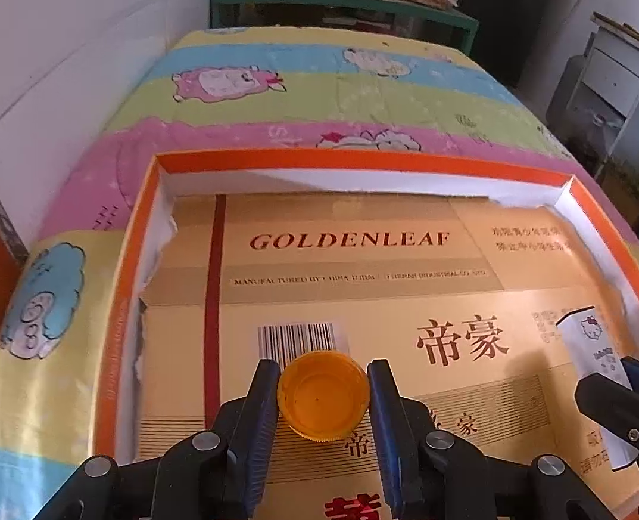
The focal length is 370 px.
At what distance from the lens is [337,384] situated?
0.116 metres

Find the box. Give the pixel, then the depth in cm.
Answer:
(592, 343), 13.1 cm

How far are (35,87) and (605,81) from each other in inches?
65.38

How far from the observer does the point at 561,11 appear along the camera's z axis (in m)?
1.506

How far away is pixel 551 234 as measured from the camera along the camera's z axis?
23.0 cm

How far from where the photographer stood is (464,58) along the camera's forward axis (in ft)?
1.797

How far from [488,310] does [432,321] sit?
0.035 m

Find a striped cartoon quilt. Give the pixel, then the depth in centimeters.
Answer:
(333, 93), 34.3 centimeters

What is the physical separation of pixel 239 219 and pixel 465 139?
0.761ft

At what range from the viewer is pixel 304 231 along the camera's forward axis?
0.202 meters

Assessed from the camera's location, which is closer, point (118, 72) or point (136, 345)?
point (136, 345)

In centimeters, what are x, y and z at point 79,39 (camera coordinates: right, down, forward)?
(-20.1, -18.7, 21.8)

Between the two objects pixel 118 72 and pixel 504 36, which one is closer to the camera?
pixel 118 72

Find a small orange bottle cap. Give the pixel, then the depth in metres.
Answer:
(322, 397), 0.114 metres

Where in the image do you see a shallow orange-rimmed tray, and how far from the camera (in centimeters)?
[362, 158], 21.4 centimeters

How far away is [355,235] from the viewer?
0.205 metres

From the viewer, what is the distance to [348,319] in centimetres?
16.3

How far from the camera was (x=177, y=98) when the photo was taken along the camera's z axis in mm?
313

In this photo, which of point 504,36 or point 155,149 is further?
point 504,36

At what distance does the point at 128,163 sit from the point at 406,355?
0.746 ft

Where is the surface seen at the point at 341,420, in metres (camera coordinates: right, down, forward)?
(0.007, 0.051, 0.110)
